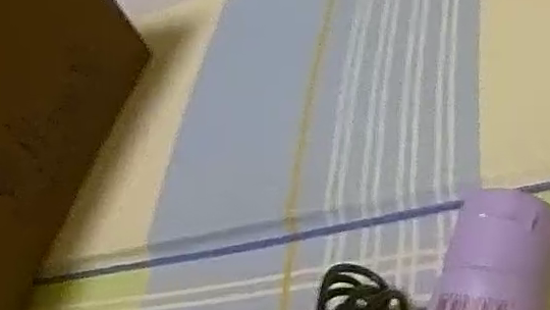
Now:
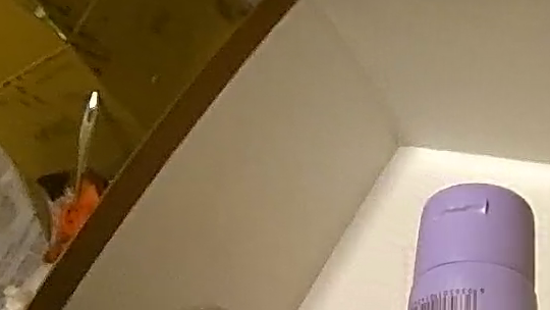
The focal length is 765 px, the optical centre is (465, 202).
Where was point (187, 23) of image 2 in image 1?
out of view
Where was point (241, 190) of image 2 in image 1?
out of view
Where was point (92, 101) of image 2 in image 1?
out of view
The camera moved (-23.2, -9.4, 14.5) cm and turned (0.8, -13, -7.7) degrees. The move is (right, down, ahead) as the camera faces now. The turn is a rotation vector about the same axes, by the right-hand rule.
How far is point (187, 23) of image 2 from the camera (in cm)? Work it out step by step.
Same point in image 1: out of view, so can't triangulate
Depth by eye: about 112.8 cm
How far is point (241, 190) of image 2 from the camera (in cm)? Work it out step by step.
Same point in image 1: out of view, so can't triangulate
Depth by eye: about 30.9 cm
